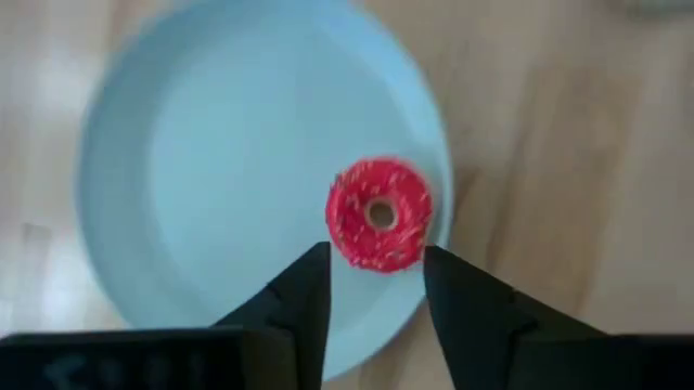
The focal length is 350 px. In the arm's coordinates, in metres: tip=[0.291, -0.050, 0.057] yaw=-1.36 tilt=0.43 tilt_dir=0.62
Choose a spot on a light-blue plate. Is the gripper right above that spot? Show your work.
Light-blue plate: pixel (264, 90)
Spot straight below the gripper: (391, 248)
Error right in the picture ≈ -0.065 m
Error up in the picture ≈ 0.078 m
Picture right, in the arm's axes = (cos(yaw), sin(yaw)) = (cos(-1.36), sin(-1.36)) = (0.209, -0.978)
Picture up, in the arm's axes = (-sin(yaw), cos(yaw)) = (0.978, 0.209)
Move = error right · picture right + error up · picture up = -0.065 · (0.209, -0.978) + 0.078 · (0.978, 0.209) = (0.063, 0.080) m
Goal = tip + move = (0.291, -0.050) + (0.063, 0.080) = (0.354, 0.030) m
Distance to move = √(0.063² + 0.080²) = 0.102 m
Lined up (within 0.02 m)? 0.102 ≥ 0.02, so no
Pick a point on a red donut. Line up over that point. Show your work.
Red donut: pixel (380, 198)
Spot straight below the gripper: (391, 248)
Error right in the picture ≈ -0.006 m
Error up in the picture ≈ 0.022 m
Picture right, in the arm's axes = (cos(yaw), sin(yaw)) = (cos(-1.36), sin(-1.36)) = (0.209, -0.978)
Picture up, in the arm's axes = (-sin(yaw), cos(yaw)) = (0.978, 0.209)
Move = error right · picture right + error up · picture up = -0.006 · (0.209, -0.978) + 0.022 · (0.978, 0.209) = (0.020, 0.010) m
Goal = tip + move = (0.291, -0.050) + (0.020, 0.010) = (0.311, -0.040) m
Distance to move = √(0.020² + 0.010²) = 0.022 m
Lined up before the move (within 0.02 m)? 0.022 ≥ 0.02, so no
